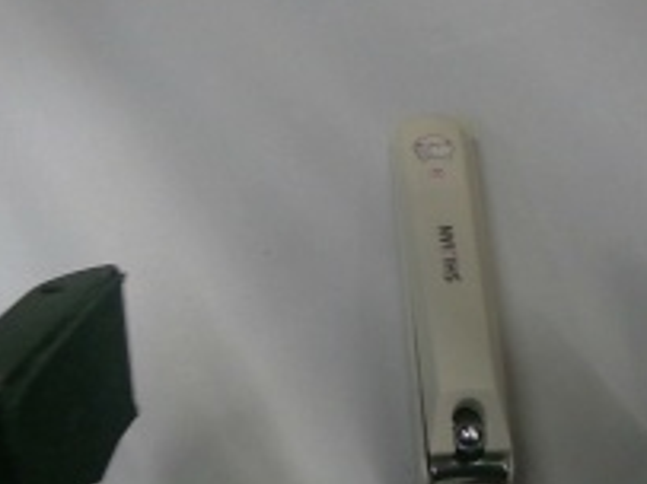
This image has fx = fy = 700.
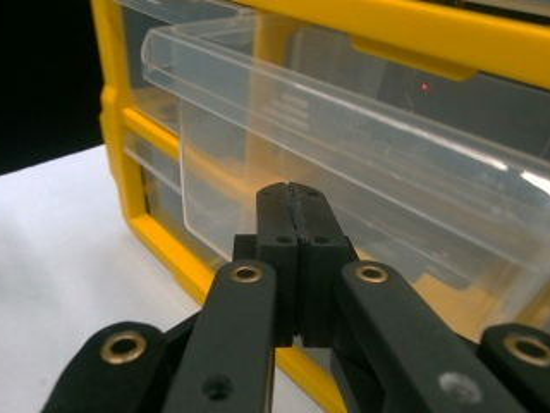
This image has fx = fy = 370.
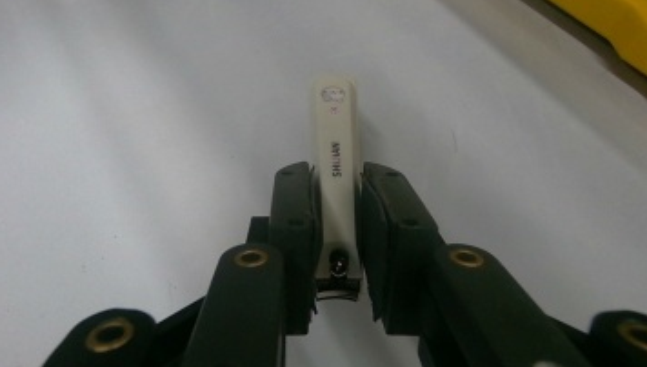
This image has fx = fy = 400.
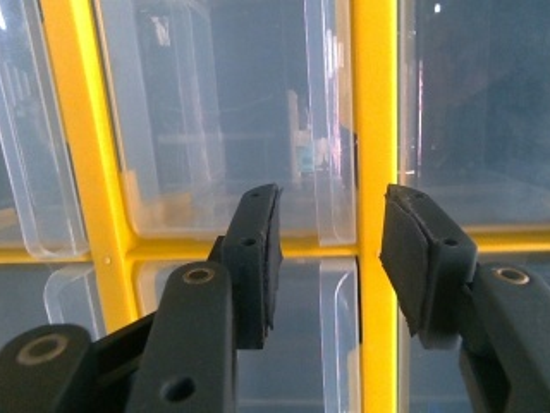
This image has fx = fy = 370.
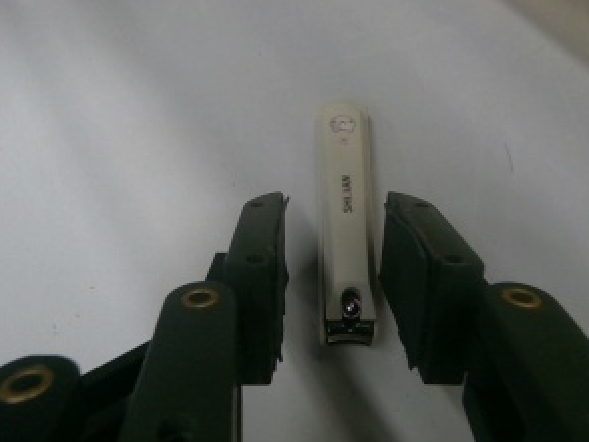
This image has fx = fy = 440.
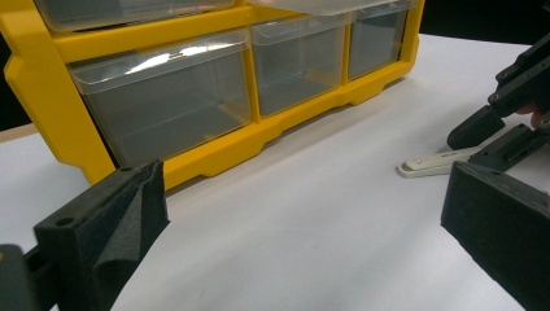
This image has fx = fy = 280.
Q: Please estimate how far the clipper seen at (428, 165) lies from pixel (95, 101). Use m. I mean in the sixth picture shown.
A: 0.240 meters
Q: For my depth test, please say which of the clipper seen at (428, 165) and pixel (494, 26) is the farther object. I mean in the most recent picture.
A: pixel (494, 26)
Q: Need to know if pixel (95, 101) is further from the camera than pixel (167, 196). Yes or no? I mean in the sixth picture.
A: no
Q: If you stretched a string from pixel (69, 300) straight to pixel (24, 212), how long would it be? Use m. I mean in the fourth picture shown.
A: 0.033 meters
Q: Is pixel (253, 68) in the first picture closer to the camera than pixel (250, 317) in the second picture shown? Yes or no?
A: no
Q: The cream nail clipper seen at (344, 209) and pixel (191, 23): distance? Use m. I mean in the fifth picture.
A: 0.102 meters
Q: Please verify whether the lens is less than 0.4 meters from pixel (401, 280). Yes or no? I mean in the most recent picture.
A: yes
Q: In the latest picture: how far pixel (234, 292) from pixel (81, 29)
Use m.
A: 0.164 meters
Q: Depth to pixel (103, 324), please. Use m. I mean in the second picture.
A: 0.254 meters
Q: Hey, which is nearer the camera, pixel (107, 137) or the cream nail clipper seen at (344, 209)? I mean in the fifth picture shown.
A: the cream nail clipper seen at (344, 209)
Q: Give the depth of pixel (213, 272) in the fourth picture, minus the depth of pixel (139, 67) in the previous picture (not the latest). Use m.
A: -0.076 meters
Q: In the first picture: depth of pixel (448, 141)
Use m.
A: 0.134 meters
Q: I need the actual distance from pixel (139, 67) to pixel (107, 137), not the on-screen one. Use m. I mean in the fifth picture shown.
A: 0.030 meters
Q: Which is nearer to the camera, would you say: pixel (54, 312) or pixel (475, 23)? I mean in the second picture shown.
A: pixel (475, 23)
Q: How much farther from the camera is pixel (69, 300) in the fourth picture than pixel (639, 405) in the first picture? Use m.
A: 0.029 meters
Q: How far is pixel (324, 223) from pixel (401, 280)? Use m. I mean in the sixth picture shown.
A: 0.056 meters
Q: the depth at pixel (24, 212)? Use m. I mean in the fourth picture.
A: 0.128 meters
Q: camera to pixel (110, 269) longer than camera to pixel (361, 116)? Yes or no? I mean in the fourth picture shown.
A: yes
